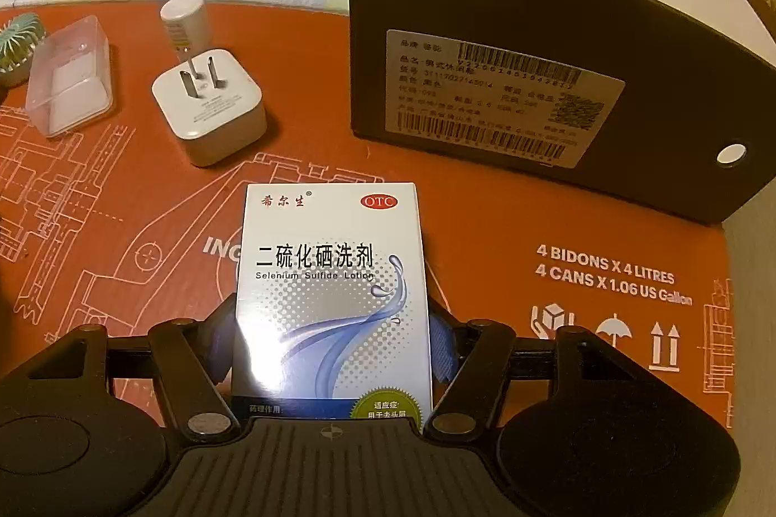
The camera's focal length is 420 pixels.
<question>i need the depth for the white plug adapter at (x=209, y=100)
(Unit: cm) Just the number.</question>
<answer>20.2</answer>
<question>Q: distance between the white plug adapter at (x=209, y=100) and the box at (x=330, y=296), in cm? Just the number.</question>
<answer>12.9</answer>
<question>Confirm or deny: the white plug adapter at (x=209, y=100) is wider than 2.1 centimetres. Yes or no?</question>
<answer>Yes.</answer>
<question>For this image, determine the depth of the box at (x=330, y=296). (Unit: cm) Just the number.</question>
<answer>12.1</answer>
